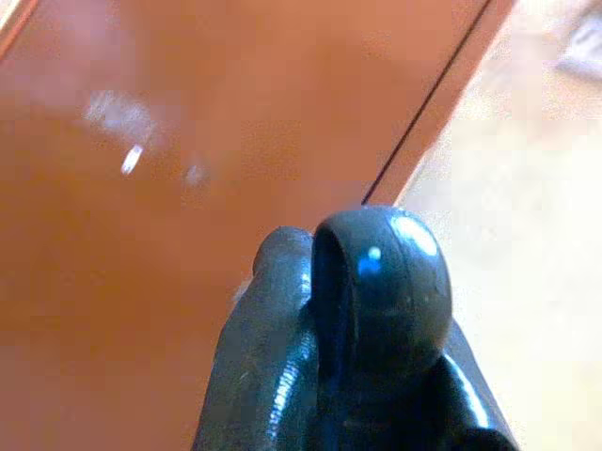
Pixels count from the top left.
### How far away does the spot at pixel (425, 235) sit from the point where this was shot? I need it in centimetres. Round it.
6cm

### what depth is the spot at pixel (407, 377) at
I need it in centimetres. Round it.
6cm

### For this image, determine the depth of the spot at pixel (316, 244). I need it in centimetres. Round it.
6cm

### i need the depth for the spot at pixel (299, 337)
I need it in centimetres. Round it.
6cm

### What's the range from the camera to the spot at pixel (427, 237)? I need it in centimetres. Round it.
6cm

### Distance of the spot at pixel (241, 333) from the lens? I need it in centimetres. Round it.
6cm

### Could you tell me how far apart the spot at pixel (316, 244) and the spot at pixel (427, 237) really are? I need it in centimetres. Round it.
2cm

